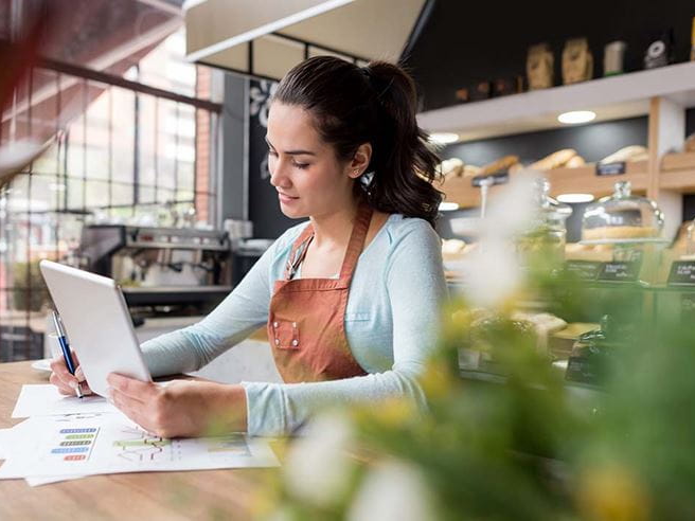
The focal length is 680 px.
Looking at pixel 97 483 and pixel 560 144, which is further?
pixel 560 144

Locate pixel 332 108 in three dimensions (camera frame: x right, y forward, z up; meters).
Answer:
(-0.03, 1.33, 0.30)

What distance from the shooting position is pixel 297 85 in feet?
4.38

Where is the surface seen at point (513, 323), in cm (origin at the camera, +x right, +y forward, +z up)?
(6, 23, -2)

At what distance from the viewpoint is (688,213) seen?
334cm

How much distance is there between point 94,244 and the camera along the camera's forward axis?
4413mm

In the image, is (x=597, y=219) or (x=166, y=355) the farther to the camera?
(x=597, y=219)

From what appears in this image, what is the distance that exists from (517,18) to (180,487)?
4270 mm

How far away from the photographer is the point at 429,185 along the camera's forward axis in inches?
58.5

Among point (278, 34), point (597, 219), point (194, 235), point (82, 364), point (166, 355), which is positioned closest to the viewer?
point (82, 364)

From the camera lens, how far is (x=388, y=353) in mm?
1342

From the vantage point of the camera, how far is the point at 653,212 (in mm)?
2119

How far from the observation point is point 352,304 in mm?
1348

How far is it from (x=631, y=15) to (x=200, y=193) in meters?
4.01

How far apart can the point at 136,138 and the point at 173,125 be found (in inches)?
22.2

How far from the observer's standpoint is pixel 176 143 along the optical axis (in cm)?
606

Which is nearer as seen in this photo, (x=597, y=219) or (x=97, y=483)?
(x=97, y=483)

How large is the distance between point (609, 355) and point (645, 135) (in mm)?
3683

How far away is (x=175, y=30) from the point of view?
34cm

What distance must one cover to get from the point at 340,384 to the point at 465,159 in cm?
352

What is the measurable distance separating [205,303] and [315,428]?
15.2 feet

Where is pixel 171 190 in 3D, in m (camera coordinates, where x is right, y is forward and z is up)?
(-1.56, 6.03, 0.62)

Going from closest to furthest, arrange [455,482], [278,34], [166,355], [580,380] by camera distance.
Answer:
1. [455,482]
2. [580,380]
3. [166,355]
4. [278,34]
